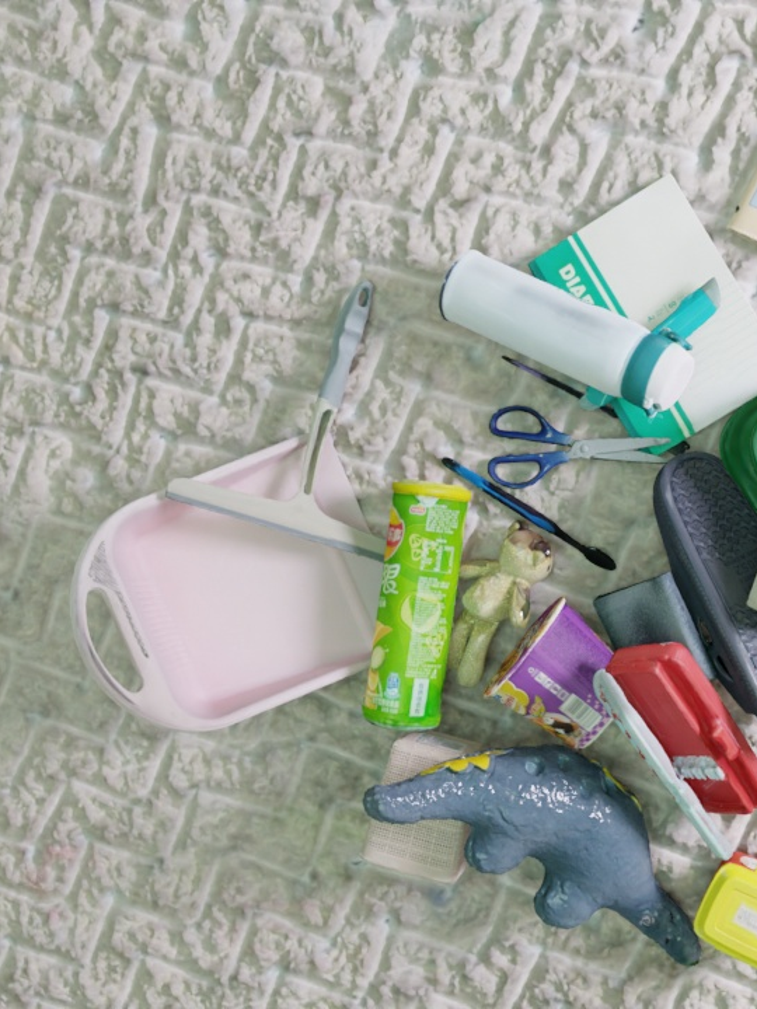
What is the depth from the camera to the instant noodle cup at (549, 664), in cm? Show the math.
Opposite edges: (578, 612), (515, 712)
Actual span across the line of sight ≈ 10.3 cm
Apparent span = √((578 - 515)² + (712 - 612)²) = 118 px
Focal length ≈ 1290 px
Distance from the camera = focal length · actual span / apparent span = 1290 · 10.3 / 118 = 112.6 cm
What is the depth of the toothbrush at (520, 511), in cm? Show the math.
Opposite edges: (441, 457), (616, 568)
Actual span across the line of sight ≈ 18.8 cm
Apparent span = √((616 - 441)² + (568 - 457)²) = 207 px
Distance from the camera = focal length · actual span / apparent span = 1290 · 18.8 / 207 = 117.2 cm
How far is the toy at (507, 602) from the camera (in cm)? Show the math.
Opposite edges: (532, 526), (458, 685)
Actual span across the line of sight ≈ 15.7 cm
Apparent span = √((532 - 458)² + (685 - 526)²) = 175 px
Distance from the camera = focal length · actual span / apparent span = 1290 · 15.7 / 175 = 115.7 cm
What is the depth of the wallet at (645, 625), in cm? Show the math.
Opposite edges: (664, 572), (710, 678)
Actual span across the line of sight ≈ 10.0 cm
Apparent span = √((710 - 664)² + (678 - 572)²) = 116 px
Distance from the camera = focal length · actual span / apparent span = 1290 · 10.0 / 116 = 111.2 cm
